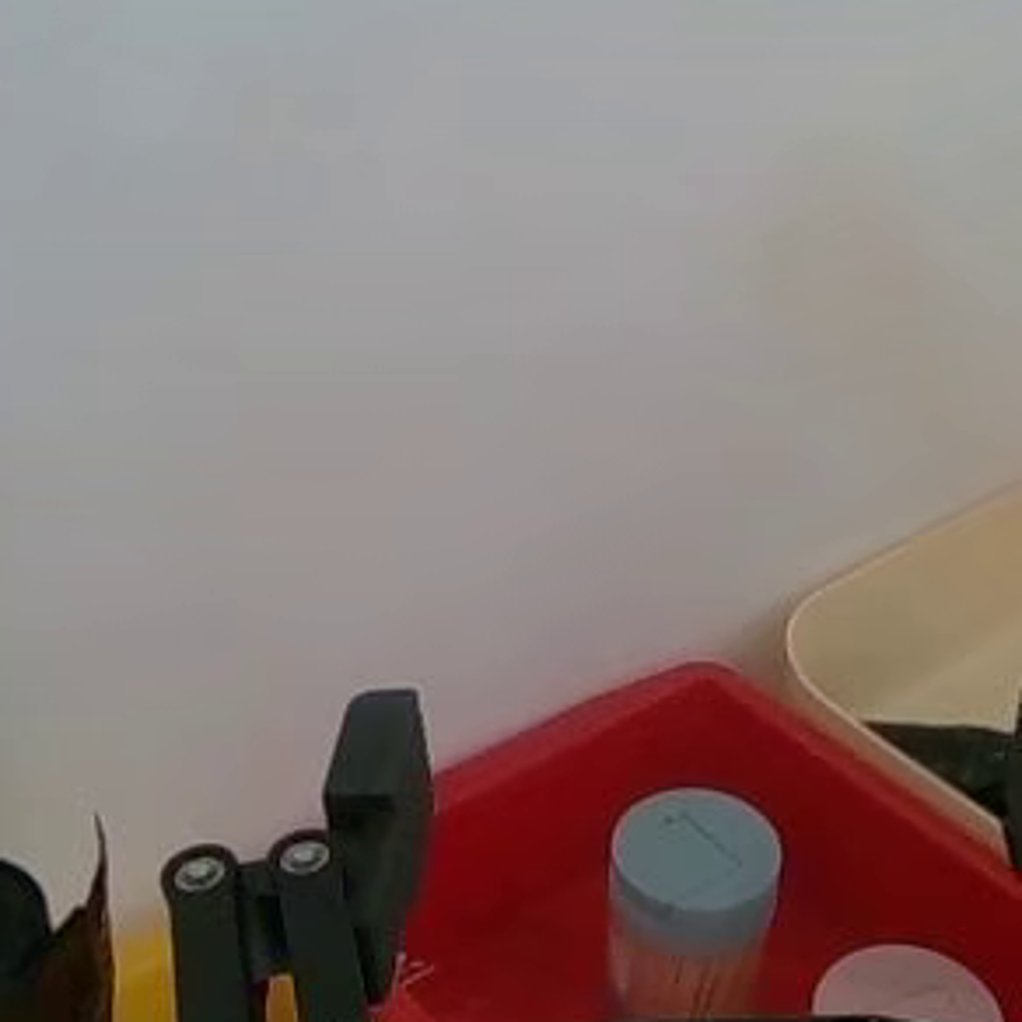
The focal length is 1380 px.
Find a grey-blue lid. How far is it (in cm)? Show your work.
Location: (691, 852)
Opposite edges: (615, 865), (779, 877)
Size in the image = sqrt((779 - 615)^2 + (877 - 865)^2) = 164 px
True size: about 4.8 cm
Depth = focal length * true size / size in the image = 1380 * 4.8 / 164 = 40.4 cm
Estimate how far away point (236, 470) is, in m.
0.356
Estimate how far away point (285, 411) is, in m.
0.360
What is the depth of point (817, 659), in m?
0.564
